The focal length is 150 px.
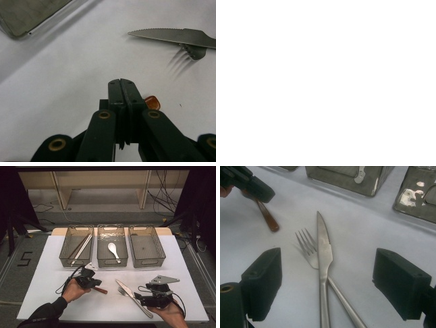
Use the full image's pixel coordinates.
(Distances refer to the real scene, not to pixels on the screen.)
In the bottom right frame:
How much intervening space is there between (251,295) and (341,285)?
0.145m

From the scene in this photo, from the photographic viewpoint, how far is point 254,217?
0.266m

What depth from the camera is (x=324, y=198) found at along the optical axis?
0.911ft

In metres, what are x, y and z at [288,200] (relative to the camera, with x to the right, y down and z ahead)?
(-0.078, -0.091, 0.282)

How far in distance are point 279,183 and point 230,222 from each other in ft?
0.435

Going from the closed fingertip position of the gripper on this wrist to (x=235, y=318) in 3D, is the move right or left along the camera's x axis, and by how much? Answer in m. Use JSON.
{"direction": "left", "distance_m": 0.029}

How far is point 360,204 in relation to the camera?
264 millimetres

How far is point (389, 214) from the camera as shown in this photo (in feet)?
0.818

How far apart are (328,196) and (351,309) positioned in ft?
0.661

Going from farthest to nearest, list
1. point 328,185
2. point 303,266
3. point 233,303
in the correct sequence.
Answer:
point 328,185 → point 303,266 → point 233,303

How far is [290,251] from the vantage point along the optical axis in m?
0.225

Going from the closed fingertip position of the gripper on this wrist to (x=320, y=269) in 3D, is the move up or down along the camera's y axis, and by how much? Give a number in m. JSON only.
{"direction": "down", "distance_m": 0.024}

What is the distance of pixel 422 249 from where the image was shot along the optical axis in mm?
215

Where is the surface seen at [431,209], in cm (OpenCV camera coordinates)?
(14.3, -5.2, 21.8)

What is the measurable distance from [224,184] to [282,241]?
112 mm

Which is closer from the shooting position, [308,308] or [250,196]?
[308,308]

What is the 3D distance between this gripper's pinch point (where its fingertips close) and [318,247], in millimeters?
106

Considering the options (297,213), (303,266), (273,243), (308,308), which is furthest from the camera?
(297,213)

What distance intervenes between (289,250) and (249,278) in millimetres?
167

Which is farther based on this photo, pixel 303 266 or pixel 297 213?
pixel 297 213

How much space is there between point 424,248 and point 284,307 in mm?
206

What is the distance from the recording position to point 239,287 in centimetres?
6.1

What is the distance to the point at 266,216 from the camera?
10.11 inches

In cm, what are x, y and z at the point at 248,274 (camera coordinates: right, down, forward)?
(-3.7, 1.3, 6.4)

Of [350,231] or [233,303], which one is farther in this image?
[350,231]

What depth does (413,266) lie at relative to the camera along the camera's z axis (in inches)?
3.12

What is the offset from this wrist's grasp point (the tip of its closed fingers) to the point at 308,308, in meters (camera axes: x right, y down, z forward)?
(-0.023, 0.070, 0.070)
